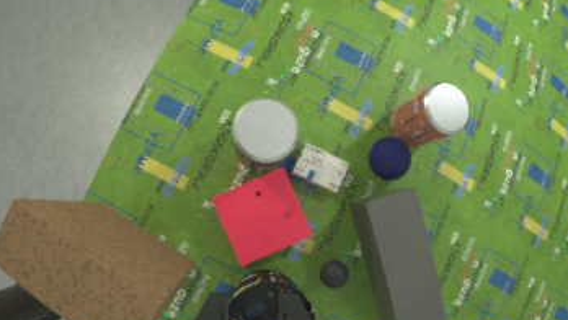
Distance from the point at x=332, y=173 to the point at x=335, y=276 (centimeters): 14 centimeters
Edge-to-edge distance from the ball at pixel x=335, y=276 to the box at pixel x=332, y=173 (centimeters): 9 centimeters
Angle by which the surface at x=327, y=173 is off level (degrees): 0 degrees
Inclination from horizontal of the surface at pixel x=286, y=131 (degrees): 1 degree
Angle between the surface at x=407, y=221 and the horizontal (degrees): 0 degrees
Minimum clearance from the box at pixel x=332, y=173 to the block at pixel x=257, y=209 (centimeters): 1 centimeter
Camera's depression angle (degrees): 81 degrees
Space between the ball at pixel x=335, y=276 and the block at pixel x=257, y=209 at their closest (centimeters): 4 centimeters
